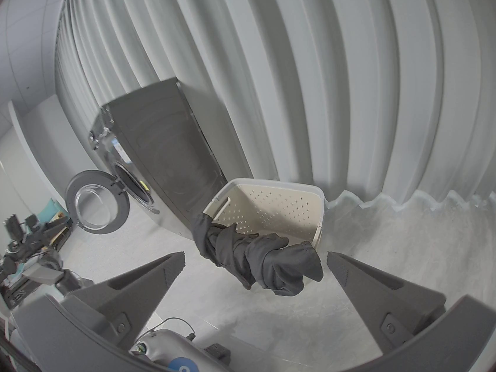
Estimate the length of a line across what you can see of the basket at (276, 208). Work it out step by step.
True size ≈ 41.0 cm
Opposite edges: (215, 196), (322, 218)
Size in pixels = √((322 − 215)² + (218 − 196)²) = 109 px
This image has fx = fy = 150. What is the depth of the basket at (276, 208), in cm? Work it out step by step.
Depth = focal length × true size / size in pixels = 150 × 41.0 / 109 = 56.4 cm
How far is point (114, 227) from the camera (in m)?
0.80
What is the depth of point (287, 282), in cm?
33.5
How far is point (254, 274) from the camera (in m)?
0.36
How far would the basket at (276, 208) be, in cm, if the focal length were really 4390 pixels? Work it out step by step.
Depth = focal length × true size / size in pixels = 4390 × 41.0 / 109 = 1651.3 cm
